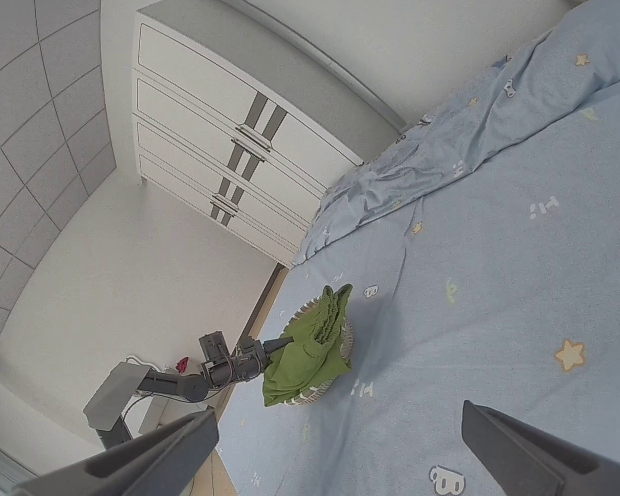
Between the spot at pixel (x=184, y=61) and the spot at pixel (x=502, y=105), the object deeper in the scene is the spot at pixel (x=184, y=61).
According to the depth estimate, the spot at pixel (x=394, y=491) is 10 inches from the camera.
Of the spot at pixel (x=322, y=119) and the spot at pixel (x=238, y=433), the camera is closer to the spot at pixel (x=238, y=433).
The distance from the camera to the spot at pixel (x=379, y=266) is 26 inches.
